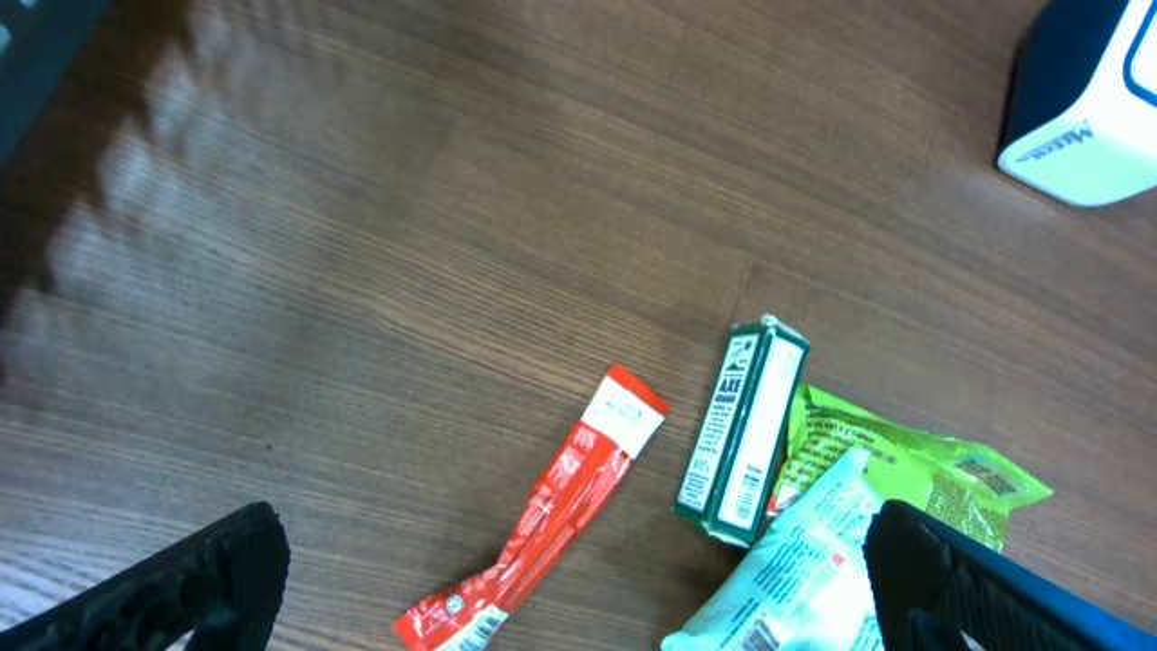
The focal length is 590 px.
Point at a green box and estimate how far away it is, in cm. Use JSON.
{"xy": [742, 443], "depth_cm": 25.2}
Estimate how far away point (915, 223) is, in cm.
33.5
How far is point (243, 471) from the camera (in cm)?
23.1
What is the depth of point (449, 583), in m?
0.247
